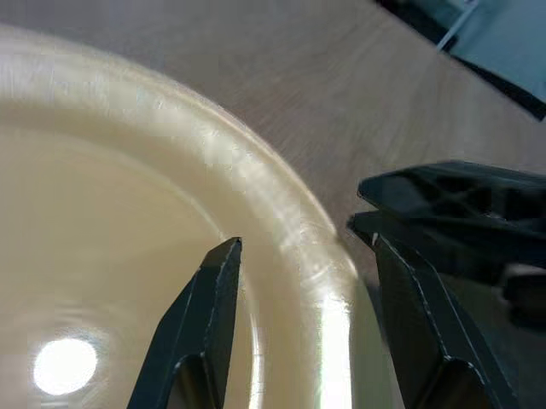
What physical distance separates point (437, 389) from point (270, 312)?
5.7cm

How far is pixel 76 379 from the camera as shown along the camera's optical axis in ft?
0.298

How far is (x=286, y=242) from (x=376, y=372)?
0.049 metres

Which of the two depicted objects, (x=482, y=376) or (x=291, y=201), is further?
(x=291, y=201)

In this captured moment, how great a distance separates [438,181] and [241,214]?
0.223ft

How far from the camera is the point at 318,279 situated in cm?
11.5

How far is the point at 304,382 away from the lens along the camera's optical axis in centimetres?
11.1

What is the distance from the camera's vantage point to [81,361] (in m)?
0.093

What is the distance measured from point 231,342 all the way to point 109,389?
3.5cm

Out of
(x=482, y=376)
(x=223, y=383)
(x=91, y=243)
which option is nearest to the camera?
(x=482, y=376)

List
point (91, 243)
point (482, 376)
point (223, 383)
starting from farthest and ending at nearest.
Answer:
point (91, 243), point (223, 383), point (482, 376)

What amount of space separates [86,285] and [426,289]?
0.093 meters

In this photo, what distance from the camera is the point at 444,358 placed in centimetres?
6.5

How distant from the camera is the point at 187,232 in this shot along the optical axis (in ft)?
0.413

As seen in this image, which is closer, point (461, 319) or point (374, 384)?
point (461, 319)

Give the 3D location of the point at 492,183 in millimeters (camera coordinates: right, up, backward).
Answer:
(65, 6, -104)

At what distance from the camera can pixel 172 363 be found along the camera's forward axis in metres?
0.064

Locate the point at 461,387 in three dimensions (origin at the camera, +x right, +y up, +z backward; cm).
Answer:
(3.5, -3.5, -6.6)

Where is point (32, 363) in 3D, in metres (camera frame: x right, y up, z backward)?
(-0.062, -0.041, -0.089)

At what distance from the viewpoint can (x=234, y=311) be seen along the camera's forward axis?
0.093 m

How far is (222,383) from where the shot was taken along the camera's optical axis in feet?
0.262

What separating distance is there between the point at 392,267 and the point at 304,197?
0.049 metres

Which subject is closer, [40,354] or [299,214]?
[40,354]
